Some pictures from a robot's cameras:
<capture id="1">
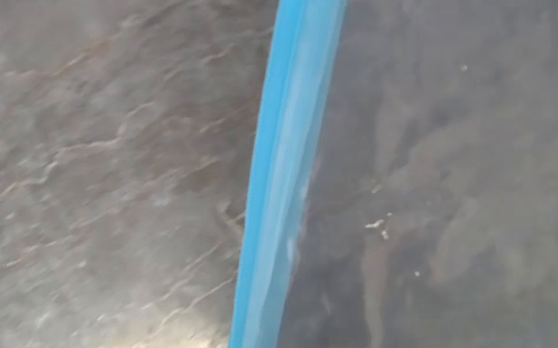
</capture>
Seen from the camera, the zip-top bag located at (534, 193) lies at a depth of 106 mm.
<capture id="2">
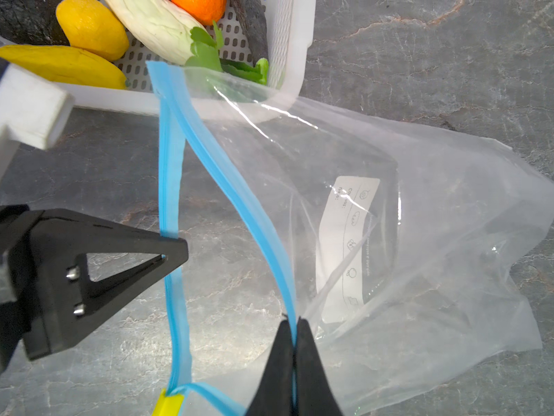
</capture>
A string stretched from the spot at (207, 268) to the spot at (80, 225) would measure 133 mm.
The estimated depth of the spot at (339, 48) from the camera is 281 mm.
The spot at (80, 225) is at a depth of 142 mm.
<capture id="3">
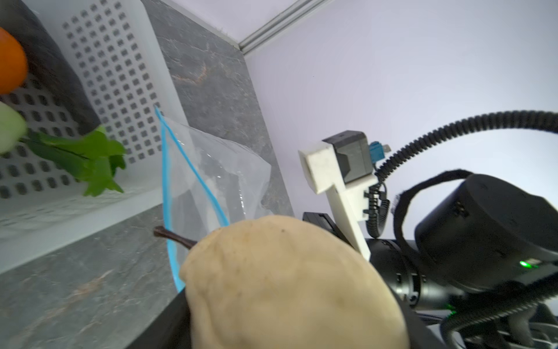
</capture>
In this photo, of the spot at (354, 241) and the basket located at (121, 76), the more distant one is the basket located at (121, 76).
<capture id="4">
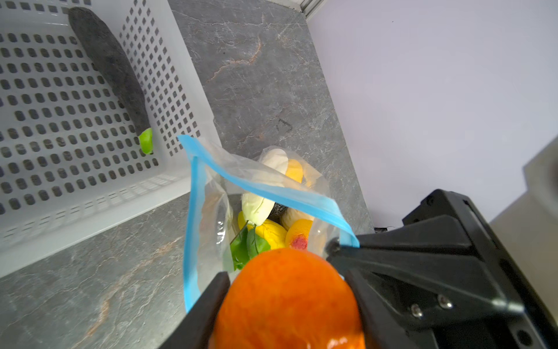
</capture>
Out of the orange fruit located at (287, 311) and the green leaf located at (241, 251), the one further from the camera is the green leaf.
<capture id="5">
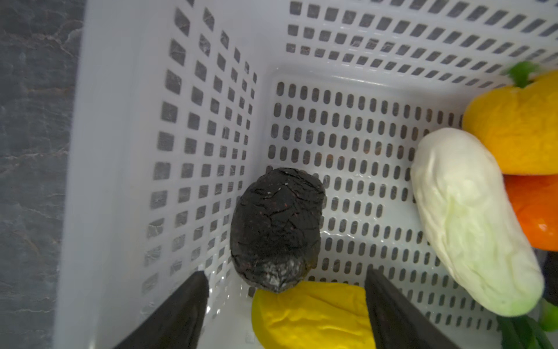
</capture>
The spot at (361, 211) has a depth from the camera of 163 mm.
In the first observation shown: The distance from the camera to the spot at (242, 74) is 106 mm.
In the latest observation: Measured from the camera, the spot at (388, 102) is 158 mm away.
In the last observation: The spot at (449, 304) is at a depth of 170 mm.
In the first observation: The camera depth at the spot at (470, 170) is 106 mm.
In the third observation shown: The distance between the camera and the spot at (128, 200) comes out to 159 mm.
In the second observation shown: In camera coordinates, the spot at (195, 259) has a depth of 259 mm.
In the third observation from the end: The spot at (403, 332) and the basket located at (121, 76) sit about 299 mm from each other.
